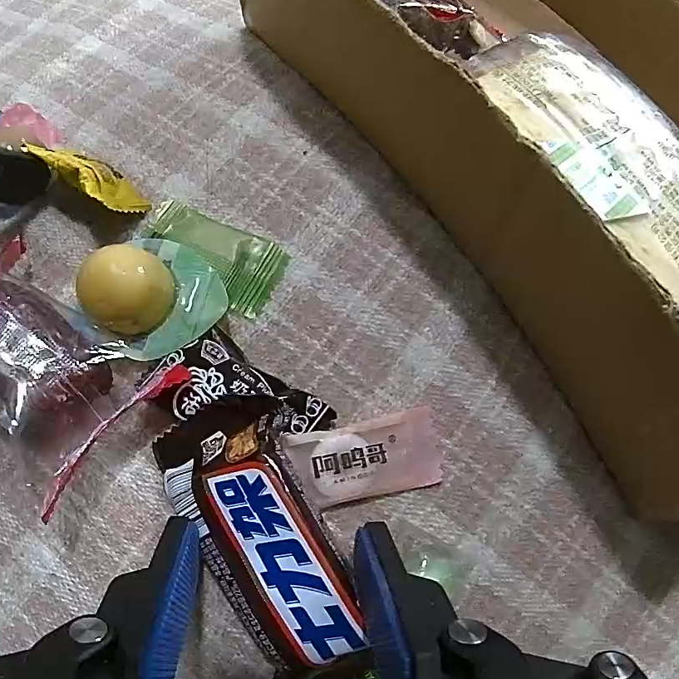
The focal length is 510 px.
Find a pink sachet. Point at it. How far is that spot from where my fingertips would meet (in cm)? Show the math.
Where the fingertips would meet: pixel (274, 545), depth: about 12.9 cm
Pink sachet: pixel (364, 457), depth: about 13.3 cm
Forward = object depth - fingertip depth = 13.3 - 12.9 = 0.4 cm
Right of the fingertips: about 2.4 cm
Down from the fingertips: about -2.3 cm
Distance = sqrt(forward^2 + right^2 + down^2) = sqrt(0.4^2 + 2.4^2 + (-2.3)^2) = 3.3 cm
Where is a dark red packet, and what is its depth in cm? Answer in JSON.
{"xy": [435, 17], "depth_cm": 12.9}
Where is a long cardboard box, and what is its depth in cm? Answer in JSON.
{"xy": [584, 270], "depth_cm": 9.9}
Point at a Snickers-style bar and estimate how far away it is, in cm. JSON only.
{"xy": [285, 569], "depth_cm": 11.2}
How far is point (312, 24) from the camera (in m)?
0.133
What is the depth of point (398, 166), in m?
0.153
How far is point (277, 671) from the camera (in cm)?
12.4
